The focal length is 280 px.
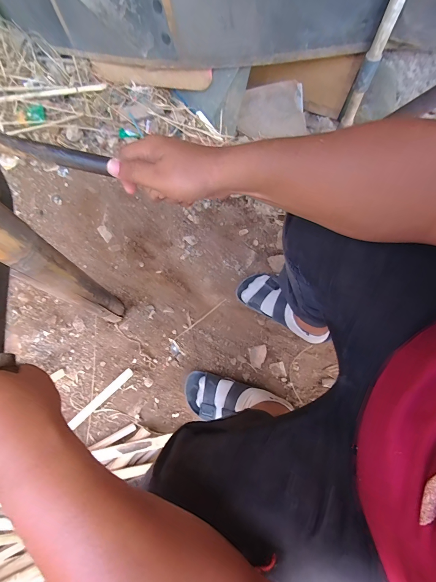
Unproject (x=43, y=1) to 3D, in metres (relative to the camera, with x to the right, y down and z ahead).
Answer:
(-0.533, -0.881, 0.848)

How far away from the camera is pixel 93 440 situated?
704 millimetres

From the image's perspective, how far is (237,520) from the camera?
0.278 meters

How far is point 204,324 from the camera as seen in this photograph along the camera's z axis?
0.755 metres

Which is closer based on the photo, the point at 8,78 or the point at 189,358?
the point at 189,358

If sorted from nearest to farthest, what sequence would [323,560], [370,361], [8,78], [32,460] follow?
[32,460] → [323,560] → [370,361] → [8,78]

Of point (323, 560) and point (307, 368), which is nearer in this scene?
point (323, 560)

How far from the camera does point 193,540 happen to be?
0.213m

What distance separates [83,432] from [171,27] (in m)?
1.045

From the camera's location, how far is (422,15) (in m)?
0.537

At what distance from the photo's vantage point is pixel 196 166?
0.285 metres

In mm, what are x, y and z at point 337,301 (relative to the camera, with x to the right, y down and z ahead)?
(161, 14, 375)

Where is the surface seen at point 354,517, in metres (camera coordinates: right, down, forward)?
(0.147, 0.245, 0.301)

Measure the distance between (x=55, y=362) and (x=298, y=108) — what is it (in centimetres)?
95.7

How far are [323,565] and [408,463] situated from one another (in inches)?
5.68

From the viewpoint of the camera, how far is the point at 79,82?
910 mm

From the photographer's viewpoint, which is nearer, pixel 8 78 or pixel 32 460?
pixel 32 460

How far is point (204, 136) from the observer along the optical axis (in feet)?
2.740

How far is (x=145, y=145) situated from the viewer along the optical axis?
0.304 meters

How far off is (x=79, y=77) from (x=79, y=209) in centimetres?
45.3

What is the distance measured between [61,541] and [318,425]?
288 mm

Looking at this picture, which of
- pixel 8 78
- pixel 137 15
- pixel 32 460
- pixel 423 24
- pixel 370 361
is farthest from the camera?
pixel 8 78

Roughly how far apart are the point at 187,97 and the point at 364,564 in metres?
1.072
